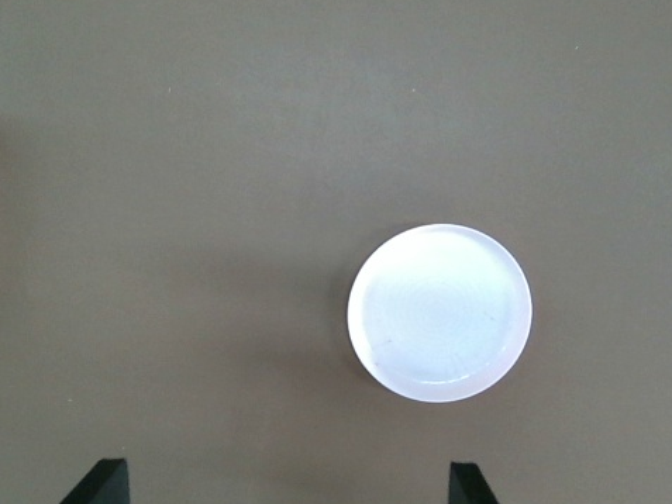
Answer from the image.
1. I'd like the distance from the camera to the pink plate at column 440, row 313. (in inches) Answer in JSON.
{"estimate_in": 22.1}
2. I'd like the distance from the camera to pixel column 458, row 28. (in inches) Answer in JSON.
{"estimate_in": 20.8}
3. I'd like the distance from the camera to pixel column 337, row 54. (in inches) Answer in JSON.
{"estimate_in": 21.0}
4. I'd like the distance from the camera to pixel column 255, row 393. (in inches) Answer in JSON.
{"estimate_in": 22.9}
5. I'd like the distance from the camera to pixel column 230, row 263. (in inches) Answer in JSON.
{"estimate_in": 22.2}
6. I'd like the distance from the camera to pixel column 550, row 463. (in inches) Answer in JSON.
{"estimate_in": 23.0}
